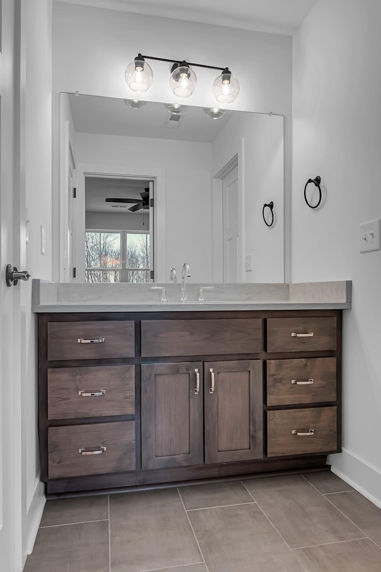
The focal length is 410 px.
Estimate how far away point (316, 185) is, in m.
2.230
